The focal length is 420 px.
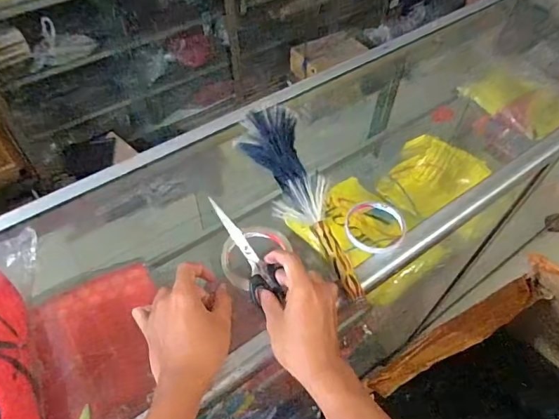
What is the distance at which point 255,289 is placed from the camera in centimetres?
49.3

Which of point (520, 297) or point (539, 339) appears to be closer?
point (520, 297)

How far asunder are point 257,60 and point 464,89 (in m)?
1.172

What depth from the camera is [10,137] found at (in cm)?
152.6

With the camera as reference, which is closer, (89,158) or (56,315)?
(56,315)

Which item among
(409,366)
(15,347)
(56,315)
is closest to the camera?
(15,347)

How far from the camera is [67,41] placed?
1583 millimetres

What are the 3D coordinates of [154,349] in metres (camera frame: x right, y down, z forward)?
(-0.133, 0.152, 0.441)

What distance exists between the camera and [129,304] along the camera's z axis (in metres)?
0.671

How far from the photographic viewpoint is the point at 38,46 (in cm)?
152.8

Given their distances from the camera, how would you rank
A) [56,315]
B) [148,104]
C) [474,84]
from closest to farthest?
[56,315]
[474,84]
[148,104]

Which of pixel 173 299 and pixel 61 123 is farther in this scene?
pixel 61 123

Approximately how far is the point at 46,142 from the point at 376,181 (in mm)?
1314

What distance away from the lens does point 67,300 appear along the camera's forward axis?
65.9cm

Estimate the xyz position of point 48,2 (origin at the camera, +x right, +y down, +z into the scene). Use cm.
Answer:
(-77.9, -68.6, 150.2)

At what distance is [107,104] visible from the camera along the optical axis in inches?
68.80

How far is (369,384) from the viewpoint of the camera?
0.729m

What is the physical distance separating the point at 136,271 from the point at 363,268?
386mm

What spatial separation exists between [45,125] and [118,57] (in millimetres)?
379

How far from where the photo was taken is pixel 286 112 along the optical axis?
2.103ft

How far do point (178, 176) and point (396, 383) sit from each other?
55.88 inches

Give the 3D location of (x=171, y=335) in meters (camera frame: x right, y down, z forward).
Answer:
(-0.112, 0.132, 0.429)

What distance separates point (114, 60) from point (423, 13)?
71.71 inches
